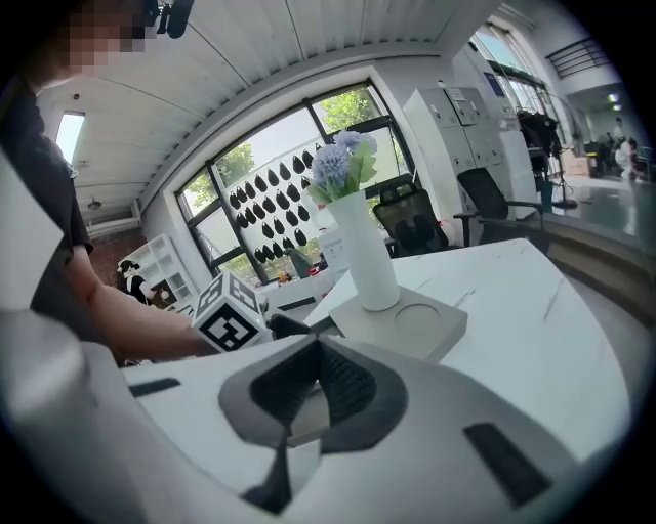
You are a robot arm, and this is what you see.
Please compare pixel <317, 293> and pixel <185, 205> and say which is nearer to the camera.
pixel <317, 293>
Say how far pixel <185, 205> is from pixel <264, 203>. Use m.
1.62 metres
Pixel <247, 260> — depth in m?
2.38 metres
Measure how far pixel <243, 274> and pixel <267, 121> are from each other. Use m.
2.40 metres
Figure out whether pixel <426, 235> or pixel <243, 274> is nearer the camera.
pixel <426, 235>
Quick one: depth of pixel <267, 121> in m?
1.64 metres
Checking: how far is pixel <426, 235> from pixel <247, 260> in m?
2.42 metres
